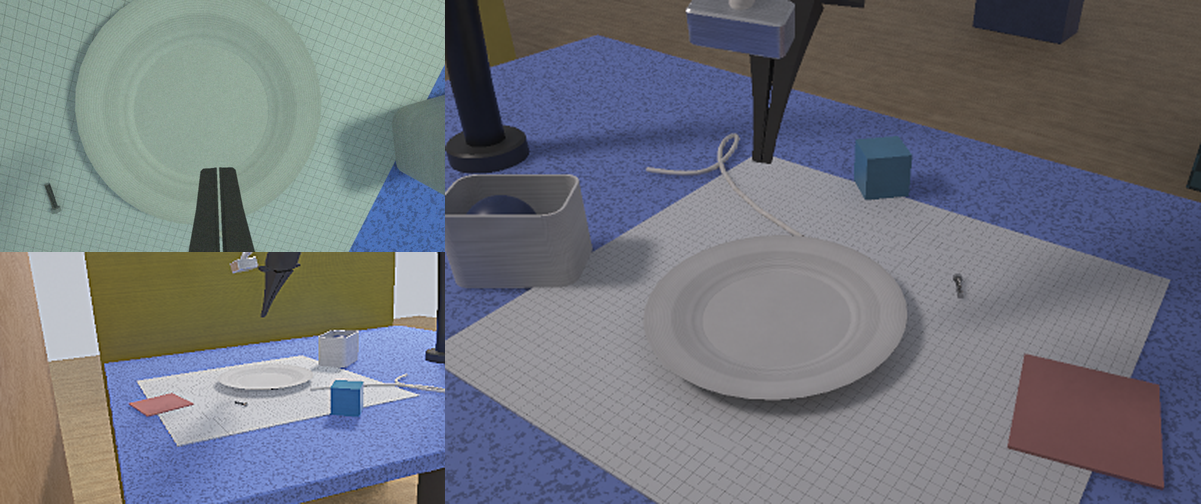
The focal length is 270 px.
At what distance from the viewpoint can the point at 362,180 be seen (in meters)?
0.28

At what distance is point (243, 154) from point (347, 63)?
13.1 centimetres

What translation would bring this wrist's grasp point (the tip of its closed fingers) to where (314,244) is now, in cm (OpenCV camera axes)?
(10.5, 11.4, 18.8)

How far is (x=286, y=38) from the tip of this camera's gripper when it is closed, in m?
0.16

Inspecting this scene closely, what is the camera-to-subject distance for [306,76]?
0.24 metres

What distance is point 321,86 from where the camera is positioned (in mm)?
255

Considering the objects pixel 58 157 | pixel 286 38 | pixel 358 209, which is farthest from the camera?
pixel 358 209

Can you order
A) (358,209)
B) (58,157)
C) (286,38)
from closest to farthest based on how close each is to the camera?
(286,38)
(58,157)
(358,209)

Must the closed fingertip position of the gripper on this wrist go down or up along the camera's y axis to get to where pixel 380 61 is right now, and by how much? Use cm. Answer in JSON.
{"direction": "up", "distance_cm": 8.0}

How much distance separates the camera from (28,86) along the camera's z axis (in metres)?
0.24

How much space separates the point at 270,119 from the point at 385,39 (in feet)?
0.43

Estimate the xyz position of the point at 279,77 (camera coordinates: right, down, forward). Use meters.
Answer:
(0.051, -0.044, 0.240)

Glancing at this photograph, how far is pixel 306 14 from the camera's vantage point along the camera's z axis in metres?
0.24

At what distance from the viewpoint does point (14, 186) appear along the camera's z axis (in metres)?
0.26

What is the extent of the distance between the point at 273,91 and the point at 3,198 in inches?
11.03

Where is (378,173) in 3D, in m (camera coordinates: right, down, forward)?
(0.165, 0.050, 0.281)

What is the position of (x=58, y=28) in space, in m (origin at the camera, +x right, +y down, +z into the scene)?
(-0.140, -0.083, 0.227)

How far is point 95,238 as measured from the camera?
27.5 cm

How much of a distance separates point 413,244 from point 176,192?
0.28 m

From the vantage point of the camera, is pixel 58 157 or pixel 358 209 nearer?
pixel 58 157

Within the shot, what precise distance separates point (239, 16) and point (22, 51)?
0.619 ft

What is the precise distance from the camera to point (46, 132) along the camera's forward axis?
24.6 centimetres

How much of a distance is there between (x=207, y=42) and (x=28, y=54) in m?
0.15

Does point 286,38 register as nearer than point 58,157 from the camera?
Yes

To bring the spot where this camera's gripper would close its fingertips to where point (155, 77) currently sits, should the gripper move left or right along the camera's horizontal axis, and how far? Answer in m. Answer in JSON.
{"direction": "left", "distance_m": 0.058}

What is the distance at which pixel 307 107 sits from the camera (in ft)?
0.80
